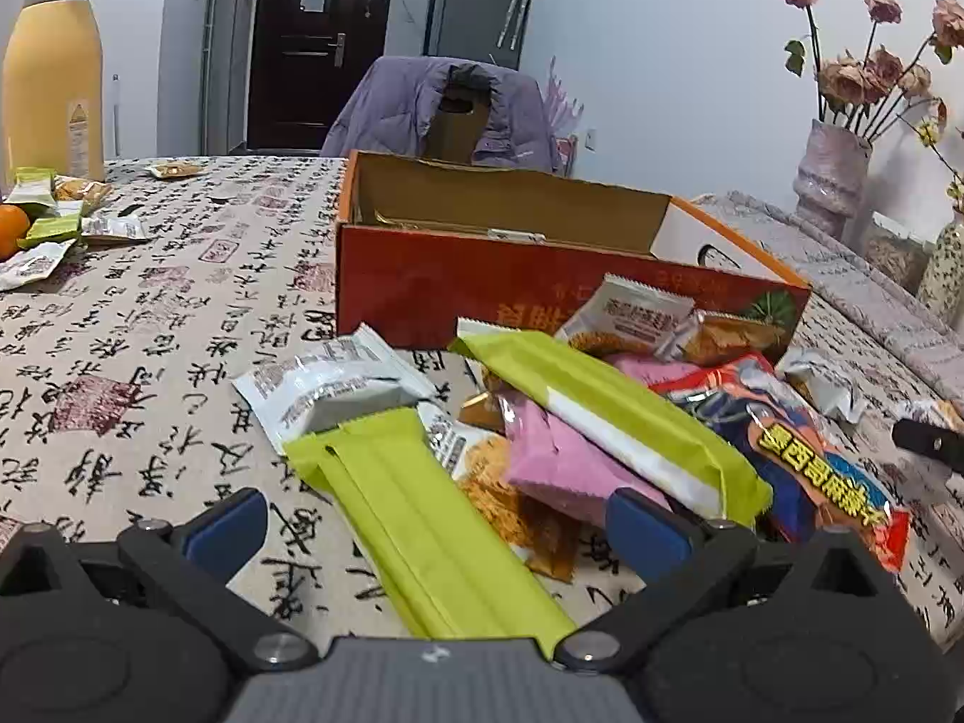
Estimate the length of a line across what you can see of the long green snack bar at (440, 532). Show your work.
Actual size ~ 3.9 cm
Opposite edges: (379, 578), (474, 507)
Size in pixels = sqrt((474 - 379)**2 + (578 - 507)**2) = 119 px
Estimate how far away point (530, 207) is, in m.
0.493
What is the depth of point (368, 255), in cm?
26.9
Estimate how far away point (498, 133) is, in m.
1.260
